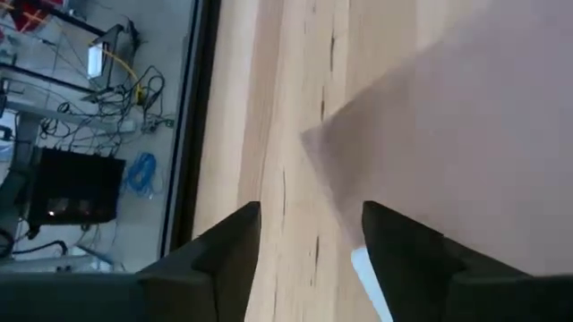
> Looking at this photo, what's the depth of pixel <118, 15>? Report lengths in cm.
About 278.3 centimetres
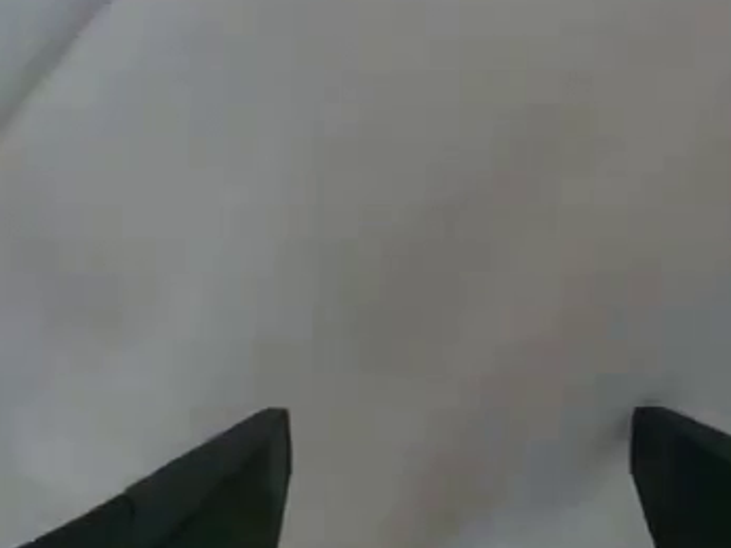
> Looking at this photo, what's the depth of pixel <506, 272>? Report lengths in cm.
About 12.2 centimetres
